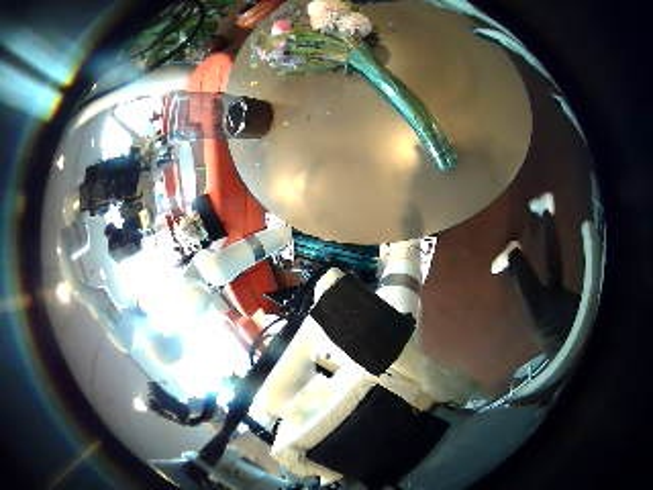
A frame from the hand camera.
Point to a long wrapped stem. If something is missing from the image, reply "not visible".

(409, 113)

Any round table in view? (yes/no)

Yes

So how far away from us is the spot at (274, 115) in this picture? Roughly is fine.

33 cm

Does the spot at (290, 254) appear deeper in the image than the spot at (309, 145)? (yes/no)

Yes

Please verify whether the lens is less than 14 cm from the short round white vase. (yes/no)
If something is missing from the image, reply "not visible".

not visible

